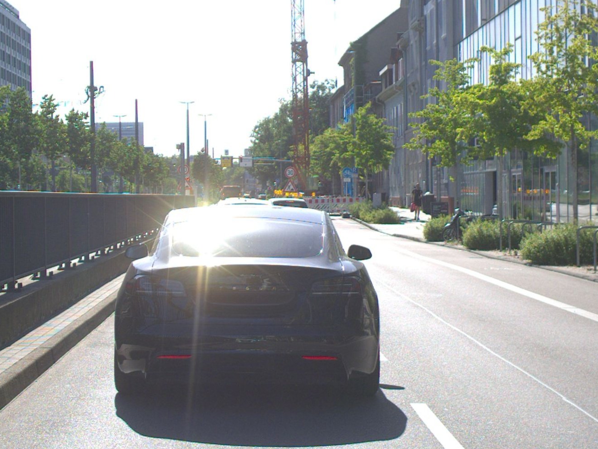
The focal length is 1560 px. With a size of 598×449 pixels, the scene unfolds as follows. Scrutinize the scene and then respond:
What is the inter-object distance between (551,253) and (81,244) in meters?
16.7

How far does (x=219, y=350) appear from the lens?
10.3 m

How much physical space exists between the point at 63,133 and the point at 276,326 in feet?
212

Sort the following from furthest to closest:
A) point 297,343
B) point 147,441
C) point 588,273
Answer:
point 588,273
point 297,343
point 147,441

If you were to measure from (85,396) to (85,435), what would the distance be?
1.89 m

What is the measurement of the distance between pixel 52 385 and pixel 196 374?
243 centimetres

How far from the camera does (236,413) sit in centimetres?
1104

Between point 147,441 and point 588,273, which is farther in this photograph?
point 588,273

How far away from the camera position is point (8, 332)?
13.3m

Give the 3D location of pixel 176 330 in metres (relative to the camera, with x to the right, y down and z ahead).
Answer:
(-0.83, 0.71, 10.51)

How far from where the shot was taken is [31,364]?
493 inches

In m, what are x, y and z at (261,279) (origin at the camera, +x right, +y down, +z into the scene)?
(-0.25, 0.37, 10.47)

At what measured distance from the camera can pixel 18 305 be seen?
1401cm

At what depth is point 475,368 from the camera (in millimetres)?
13965

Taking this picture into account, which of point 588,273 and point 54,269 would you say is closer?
point 54,269

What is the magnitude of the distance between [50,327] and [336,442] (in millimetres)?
6727

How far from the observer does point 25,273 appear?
15.7m

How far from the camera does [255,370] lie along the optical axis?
414 inches

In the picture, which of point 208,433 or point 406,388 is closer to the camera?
point 208,433

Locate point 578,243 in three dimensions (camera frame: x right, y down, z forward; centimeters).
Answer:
(617, 41, 3449)

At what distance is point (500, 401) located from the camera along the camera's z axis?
1182 centimetres

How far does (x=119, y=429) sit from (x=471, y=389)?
3.49m

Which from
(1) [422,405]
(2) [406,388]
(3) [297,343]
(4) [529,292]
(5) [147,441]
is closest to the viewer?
(5) [147,441]
